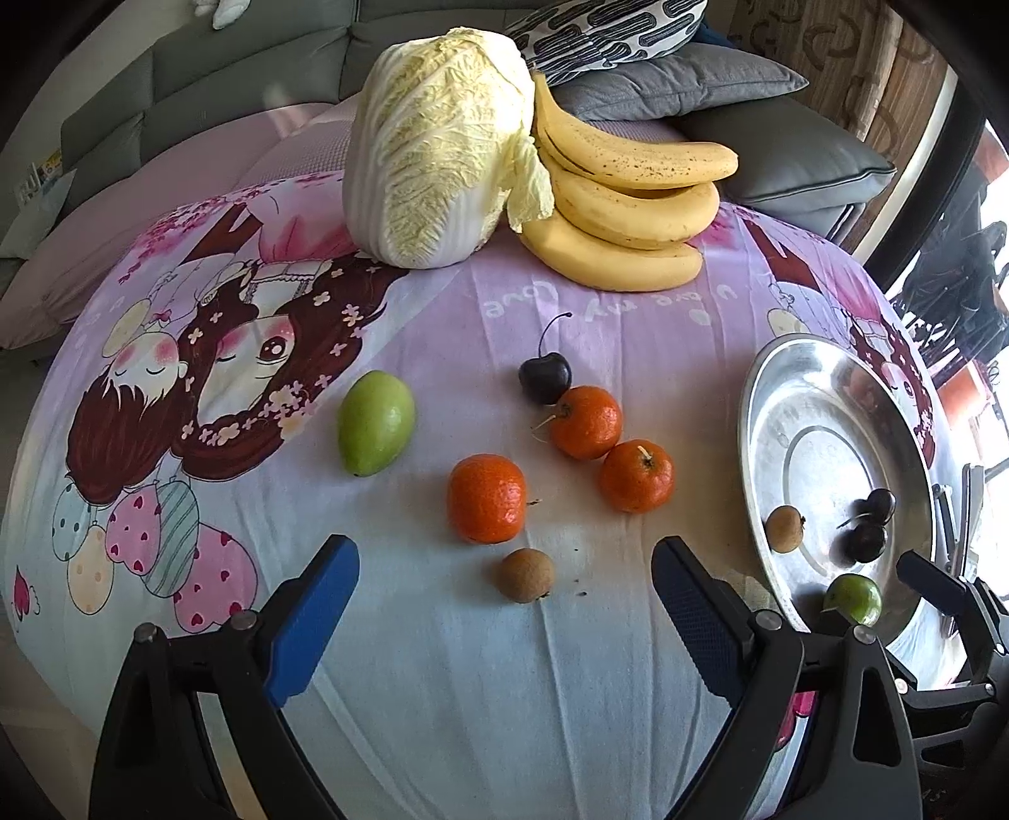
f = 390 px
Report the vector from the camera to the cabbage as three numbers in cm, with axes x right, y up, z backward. (-3.4, 14.5, -15.4)
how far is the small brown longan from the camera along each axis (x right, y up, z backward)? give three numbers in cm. (1.0, -5.9, -15.3)
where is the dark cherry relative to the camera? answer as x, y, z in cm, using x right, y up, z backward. (2.2, 2.9, -19.8)
